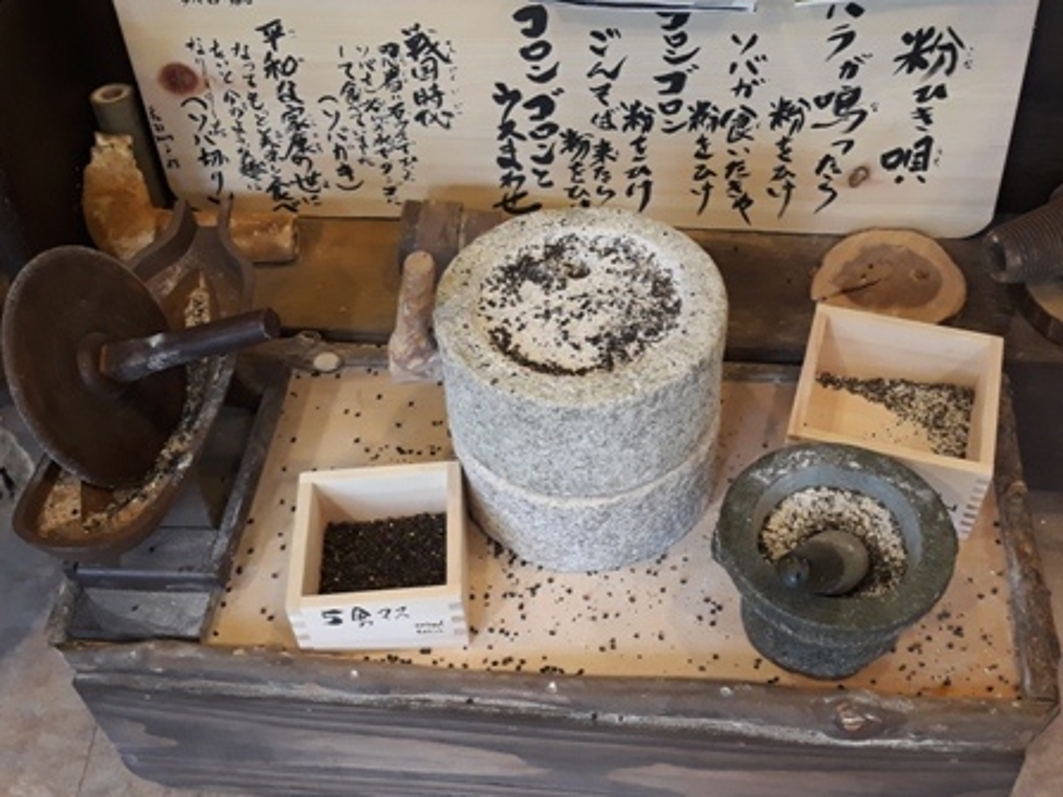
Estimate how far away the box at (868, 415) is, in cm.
112.1
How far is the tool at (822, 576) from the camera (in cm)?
98.6
